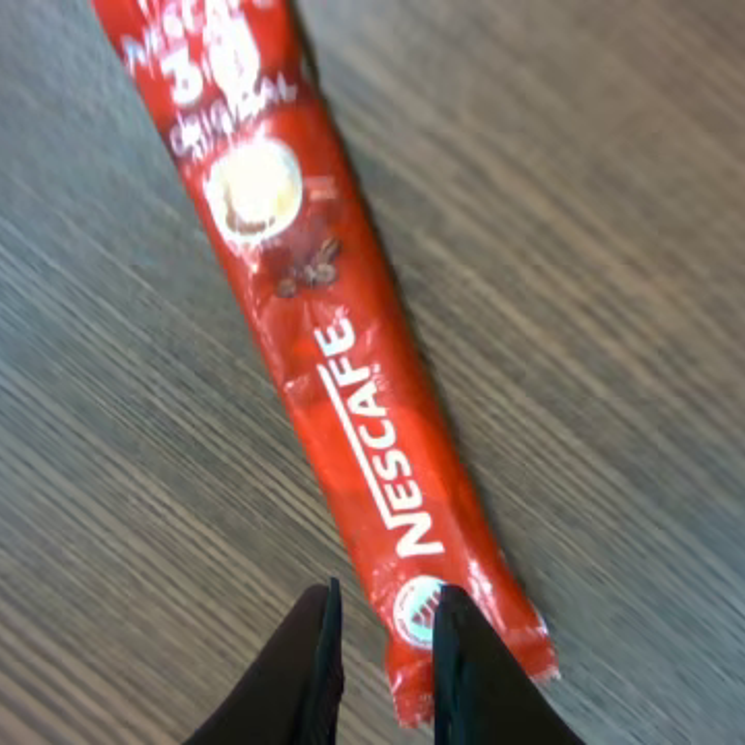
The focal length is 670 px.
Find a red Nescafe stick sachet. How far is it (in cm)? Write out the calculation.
Location: (212, 54)
Opposite edges: (267, 362), (398, 306)
Size in pixels = √((398 − 267)² + (362 − 306)²) = 142 px
Actual size ≈ 2.6 cm
Depth = focal length × actual size ÷ size in pixels = 670 × 2.6 ÷ 142 = 12.3 cm
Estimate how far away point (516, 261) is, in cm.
12.5
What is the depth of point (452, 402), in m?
0.130
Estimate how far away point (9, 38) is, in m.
0.129
